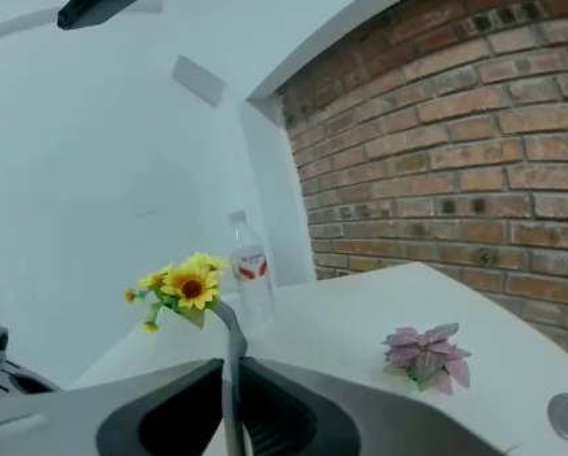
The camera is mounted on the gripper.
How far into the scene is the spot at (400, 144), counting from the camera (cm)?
55
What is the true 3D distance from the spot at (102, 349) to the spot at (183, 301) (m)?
0.58
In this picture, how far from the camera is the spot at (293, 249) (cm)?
84
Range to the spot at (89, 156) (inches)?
19
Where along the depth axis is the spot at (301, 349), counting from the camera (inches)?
12
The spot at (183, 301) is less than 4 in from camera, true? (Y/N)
N
